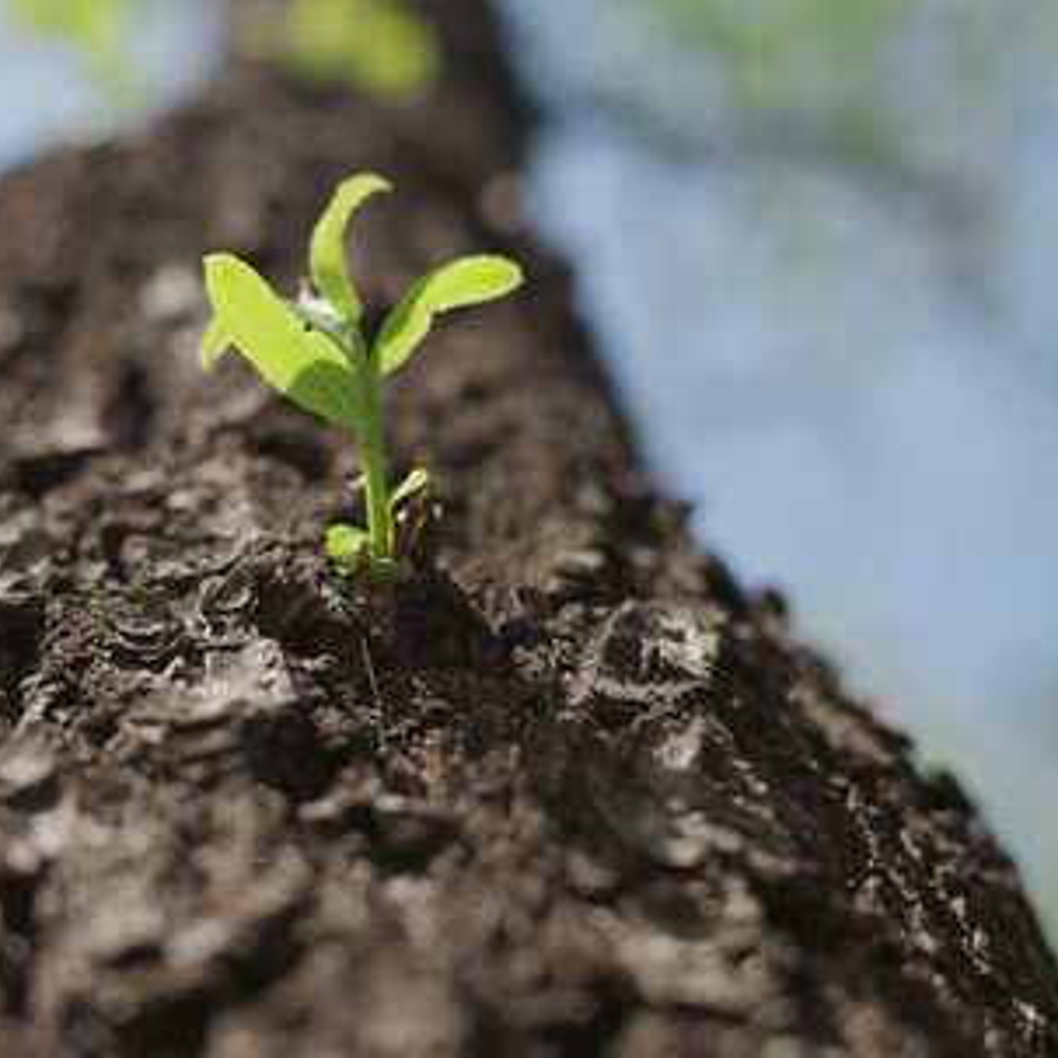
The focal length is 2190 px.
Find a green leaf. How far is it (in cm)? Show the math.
Position in the image: (277, 343)
Opposite edges: (207, 256), (357, 424)
Span in the image = √((357 - 207)² + (424 - 256)²) = 225 px
Actual span ≈ 2.7 cm
Distance = focal length × actual span / span in the image = 2190 × 2.7 / 225 = 26.3 cm
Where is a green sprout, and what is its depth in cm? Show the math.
Position in the image: (347, 357)
Opposite edges: (333, 193), (385, 581)
Span in the image = √((385 - 333)² + (581 - 193)²) = 391 px
Actual span ≈ 4.8 cm
Distance = focal length × actual span / span in the image = 2190 × 4.8 / 391 = 26.9 cm
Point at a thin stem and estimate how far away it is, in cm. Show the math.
Position in the image: (371, 452)
Opposite edges: (354, 333), (385, 560)
Span in the image = √((385 - 354)² + (560 - 333)²) = 229 px
Actual span ≈ 2.8 cm
Distance = focal length × actual span / span in the image = 2190 × 2.8 / 229 = 26.8 cm
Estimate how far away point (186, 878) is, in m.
0.222
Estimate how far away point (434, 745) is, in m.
0.251
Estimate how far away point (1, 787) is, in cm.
23.9
